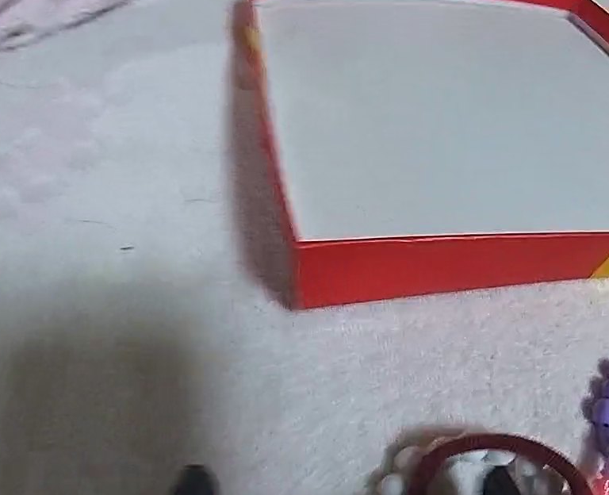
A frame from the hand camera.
**what depth is the spot at (533,235) at
(A) 30.4cm
(B) 14.0cm
(C) 6.4cm
(D) 66.2cm**
(B)

**What's the depth to the spot at (75,158)?
(A) 5.5cm
(B) 21.9cm
(C) 11.0cm**
(B)

**How much distance separates the camera from the spot at (252,446)?
(A) 13.3cm
(B) 49.3cm
(C) 95.1cm
(D) 25.6cm**
(A)

**closer to camera: the spot at (545,407) or the spot at (157,60)?
(A) the spot at (545,407)
(B) the spot at (157,60)**
(A)

**Okay, how far behind the spot at (16,487) does the spot at (28,163) sit?
(A) 9.7cm
(B) 5.8cm
(C) 16.4cm
(D) 27.6cm**
(A)

